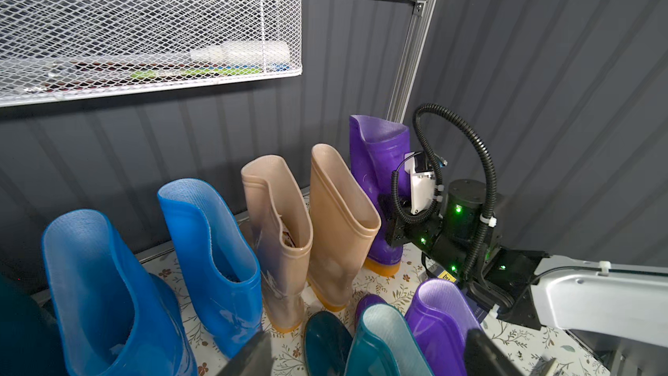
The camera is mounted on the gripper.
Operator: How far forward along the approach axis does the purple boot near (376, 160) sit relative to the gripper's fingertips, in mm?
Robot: 319 mm.
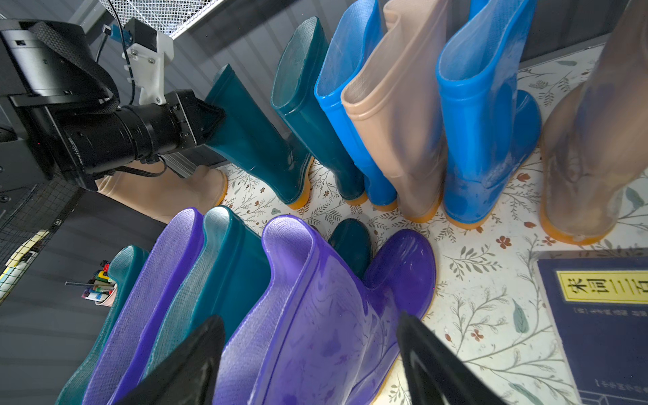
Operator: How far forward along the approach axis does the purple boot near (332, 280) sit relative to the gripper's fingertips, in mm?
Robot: 59 mm.
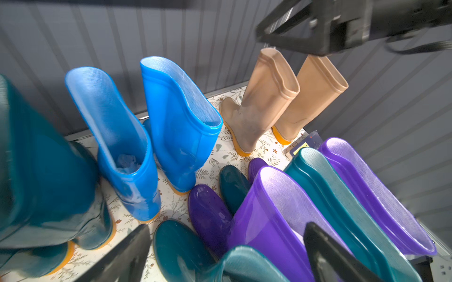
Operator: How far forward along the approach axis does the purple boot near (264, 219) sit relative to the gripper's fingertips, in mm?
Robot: 56 mm.
